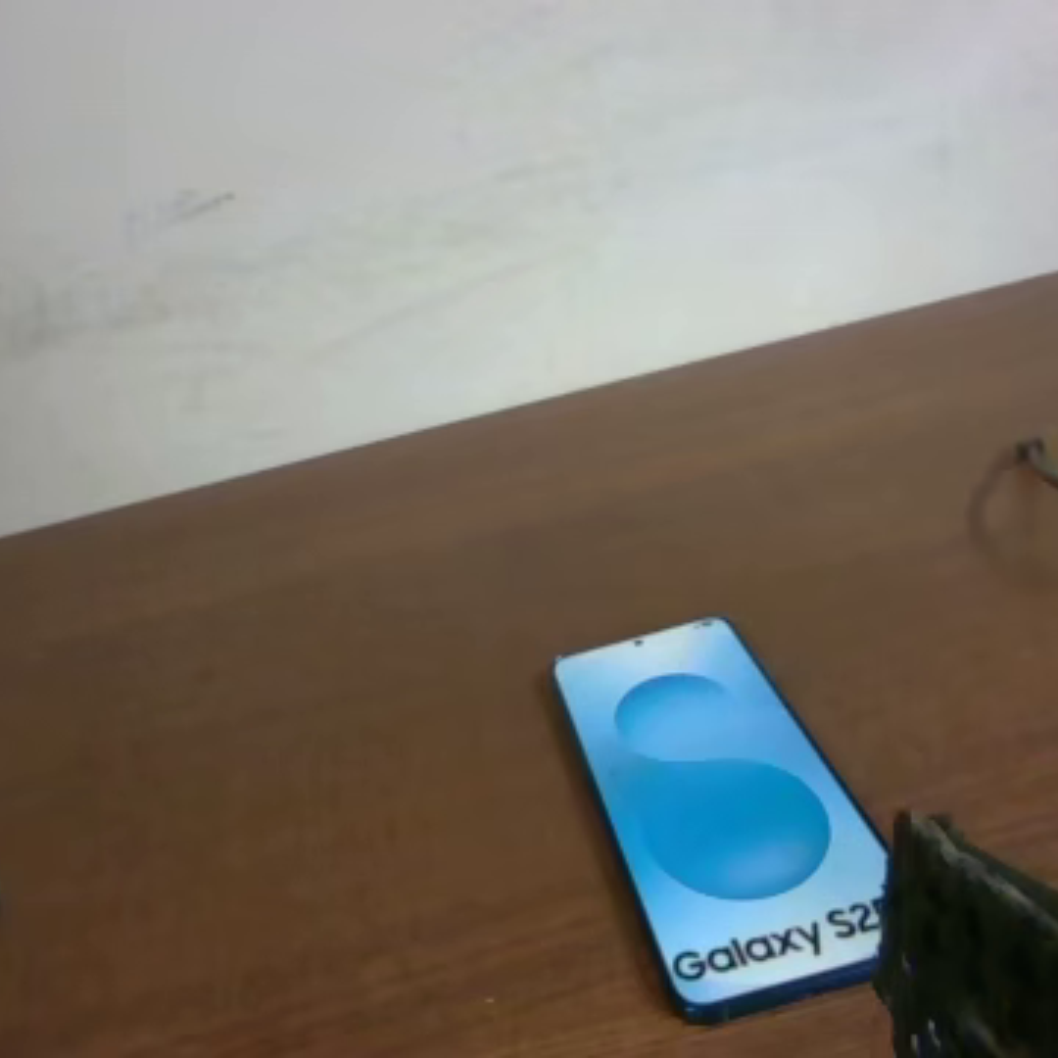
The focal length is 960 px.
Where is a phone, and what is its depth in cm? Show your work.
Position in the image: (750, 847)
Endpoints: (621, 853), (836, 774)
Apparent span = √((836 − 621)² + (853 − 774)²) = 229 px
Actual span ≈ 7.5 cm
Depth = focal length × actual span / apparent span = 960 × 7.5 / 229 = 31.4 cm
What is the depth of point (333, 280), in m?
0.58
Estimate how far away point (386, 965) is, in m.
0.29
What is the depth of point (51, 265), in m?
0.56
